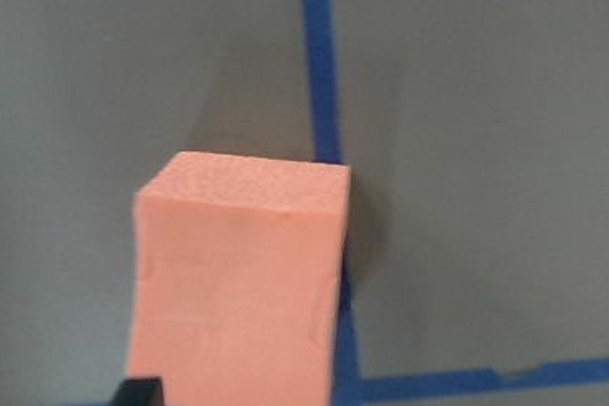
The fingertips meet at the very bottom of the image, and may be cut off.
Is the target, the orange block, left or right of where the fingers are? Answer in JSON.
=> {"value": "left"}
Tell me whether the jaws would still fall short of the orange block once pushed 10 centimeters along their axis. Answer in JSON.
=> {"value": false}
